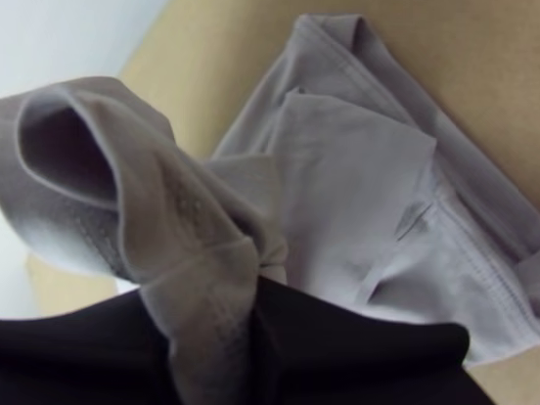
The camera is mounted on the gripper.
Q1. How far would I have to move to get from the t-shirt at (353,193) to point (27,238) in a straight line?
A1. Roughly 145 mm.

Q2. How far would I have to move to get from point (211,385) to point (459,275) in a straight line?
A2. Roughly 134 mm.

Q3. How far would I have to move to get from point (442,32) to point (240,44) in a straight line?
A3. Roughly 141 mm.

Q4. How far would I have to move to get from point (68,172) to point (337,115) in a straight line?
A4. Roughly 135 mm.

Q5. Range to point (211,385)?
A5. About 66 mm.

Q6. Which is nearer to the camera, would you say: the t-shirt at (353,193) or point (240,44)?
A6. The t-shirt at (353,193) is nearer the lens.

